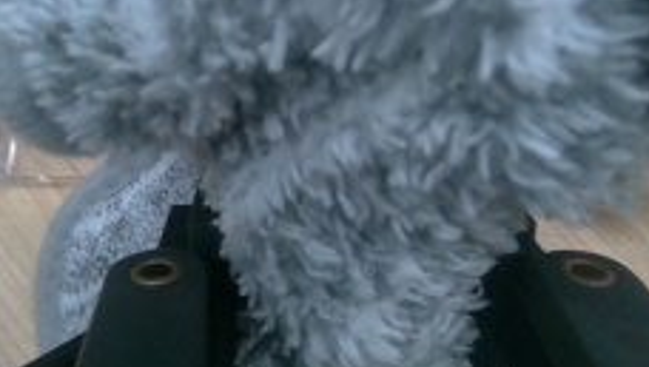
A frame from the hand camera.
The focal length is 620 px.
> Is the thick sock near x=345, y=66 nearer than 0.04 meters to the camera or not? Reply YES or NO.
NO
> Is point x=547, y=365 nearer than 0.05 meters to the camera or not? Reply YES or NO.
NO
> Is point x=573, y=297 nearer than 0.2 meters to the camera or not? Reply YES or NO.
YES
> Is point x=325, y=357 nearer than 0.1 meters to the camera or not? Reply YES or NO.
YES
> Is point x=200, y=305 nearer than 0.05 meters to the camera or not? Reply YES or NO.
NO
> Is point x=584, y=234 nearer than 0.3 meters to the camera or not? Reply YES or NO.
YES
